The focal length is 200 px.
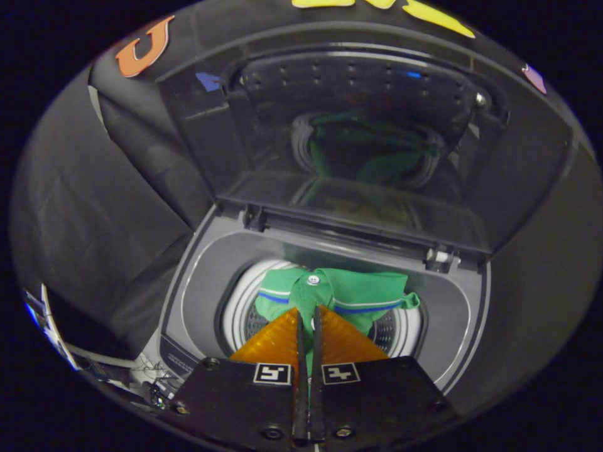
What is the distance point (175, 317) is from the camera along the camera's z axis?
180 millimetres

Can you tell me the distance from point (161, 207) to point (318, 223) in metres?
0.909

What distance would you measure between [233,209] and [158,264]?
1050mm

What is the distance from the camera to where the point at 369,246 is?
0.606 ft

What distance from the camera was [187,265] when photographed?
0.701 feet

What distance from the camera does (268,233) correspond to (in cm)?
21.3

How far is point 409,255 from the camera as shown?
0.171 m

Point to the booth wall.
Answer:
(92, 207)

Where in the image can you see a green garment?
(352, 295)

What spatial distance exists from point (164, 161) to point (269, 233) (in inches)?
30.44

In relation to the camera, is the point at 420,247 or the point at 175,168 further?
the point at 175,168

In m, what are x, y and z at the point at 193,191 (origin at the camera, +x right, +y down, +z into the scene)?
(-0.515, -0.187, 0.854)

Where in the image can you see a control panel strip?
(177, 361)

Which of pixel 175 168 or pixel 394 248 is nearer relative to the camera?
pixel 394 248

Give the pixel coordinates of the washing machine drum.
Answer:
(237, 314)

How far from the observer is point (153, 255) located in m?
0.874

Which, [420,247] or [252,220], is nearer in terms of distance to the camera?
[420,247]

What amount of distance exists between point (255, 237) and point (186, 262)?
0.097 m

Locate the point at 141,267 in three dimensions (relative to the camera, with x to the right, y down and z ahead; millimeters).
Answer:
(-898, 257, 834)

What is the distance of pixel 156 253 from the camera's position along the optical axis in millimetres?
886

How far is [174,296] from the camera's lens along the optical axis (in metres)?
0.192
